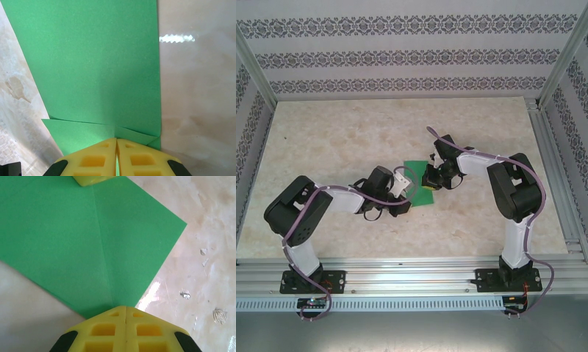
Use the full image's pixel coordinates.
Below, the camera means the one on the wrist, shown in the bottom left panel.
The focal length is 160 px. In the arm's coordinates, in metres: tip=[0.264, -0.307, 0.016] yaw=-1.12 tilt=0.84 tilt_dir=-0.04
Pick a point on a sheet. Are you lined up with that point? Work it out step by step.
Sheet: at (80, 241)
Spot straight below the gripper: (122, 314)
Error right in the image ≈ -0.030 m
Error up in the image ≈ 0.042 m
Image right, in the arm's axes = (cos(yaw), sin(yaw)) = (cos(-1.12), sin(-1.12)) = (0.436, -0.900)
Image up, in the arm's axes = (-sin(yaw), cos(yaw)) = (0.900, 0.436)
Move = error right × image right + error up × image up = -0.030 × (0.436, -0.900) + 0.042 × (0.900, 0.436) = (0.025, 0.045) m
Target = tip + move = (0.264, -0.307) + (0.025, 0.045) = (0.289, -0.262) m
Length of the move = √(0.025² + 0.045²) = 0.051 m
Lined up (within 0.02 m)? 0.051 ≥ 0.02, so no
